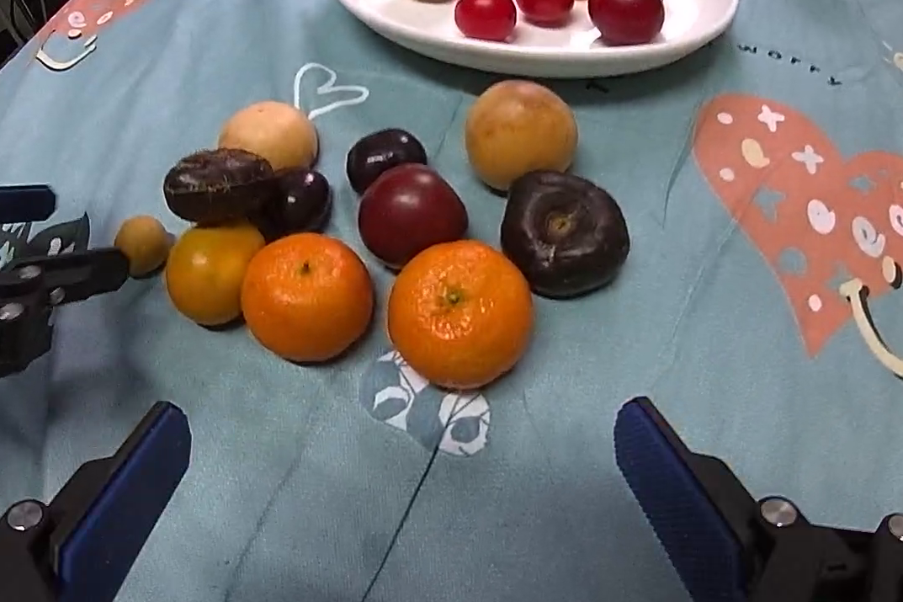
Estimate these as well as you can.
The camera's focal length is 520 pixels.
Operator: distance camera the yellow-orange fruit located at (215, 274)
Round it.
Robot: It's 17 cm away.
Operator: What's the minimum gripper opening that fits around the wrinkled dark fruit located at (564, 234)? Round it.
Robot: Somewhere near 5 cm.
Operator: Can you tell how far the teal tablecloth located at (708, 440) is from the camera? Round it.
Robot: 14 cm.
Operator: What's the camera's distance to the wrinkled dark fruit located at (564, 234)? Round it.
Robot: It's about 17 cm away.
